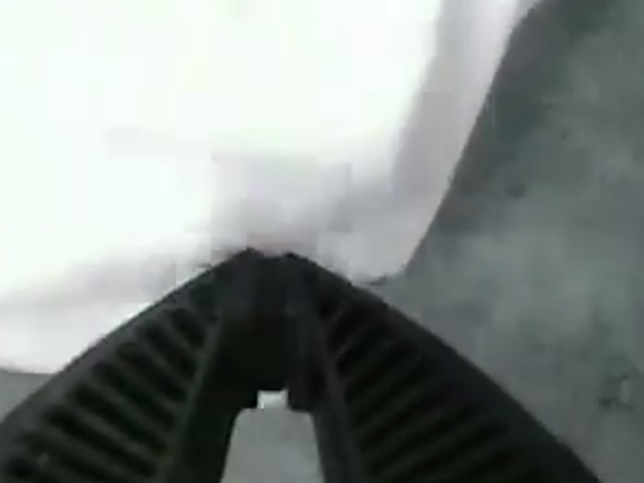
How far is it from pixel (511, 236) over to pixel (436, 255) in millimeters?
11mm.
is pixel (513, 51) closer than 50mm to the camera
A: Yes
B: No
B
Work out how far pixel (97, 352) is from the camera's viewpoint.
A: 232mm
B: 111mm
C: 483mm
B
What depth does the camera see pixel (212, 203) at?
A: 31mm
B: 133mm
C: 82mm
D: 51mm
B
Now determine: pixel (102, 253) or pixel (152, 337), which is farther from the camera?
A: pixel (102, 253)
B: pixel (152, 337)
A
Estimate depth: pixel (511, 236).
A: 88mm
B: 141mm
B
